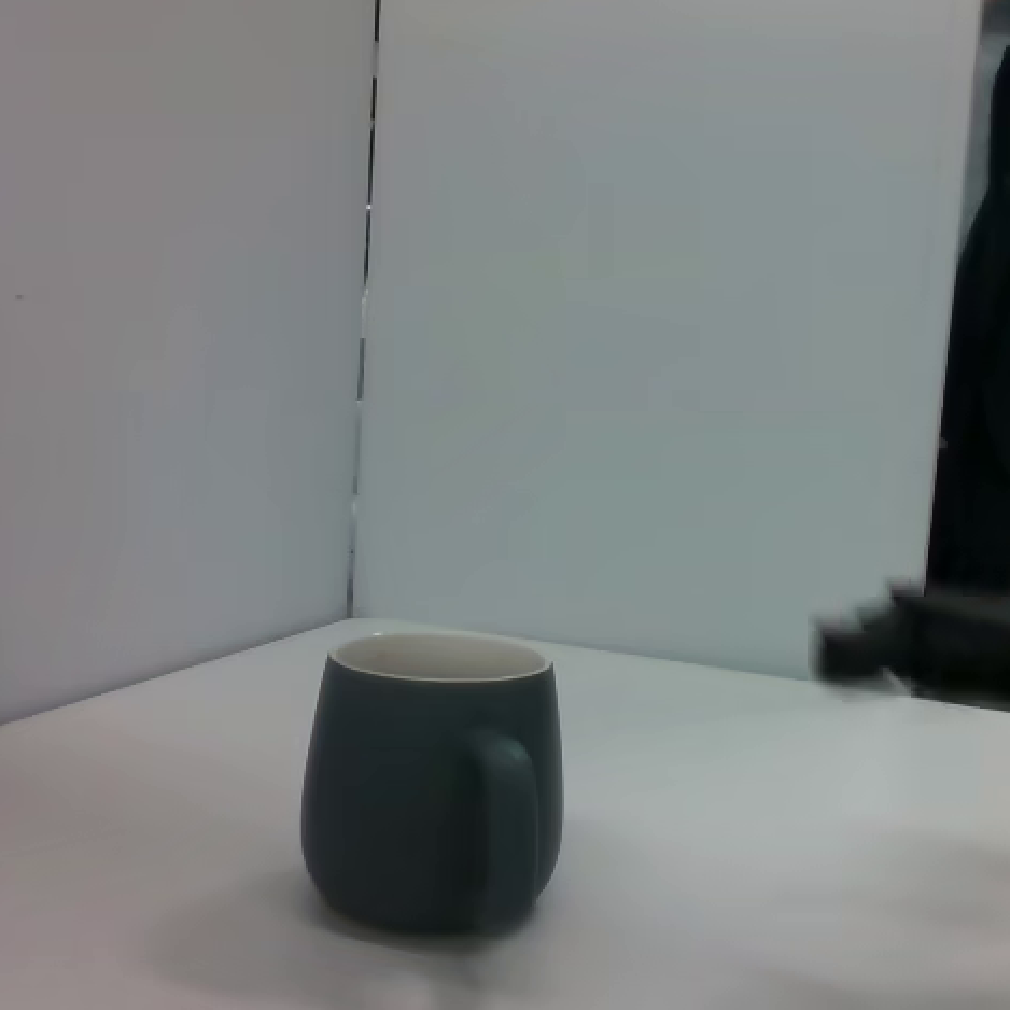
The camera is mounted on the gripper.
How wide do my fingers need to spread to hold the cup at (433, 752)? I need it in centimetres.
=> 9.2 centimetres
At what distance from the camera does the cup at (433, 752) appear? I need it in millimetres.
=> 442 millimetres
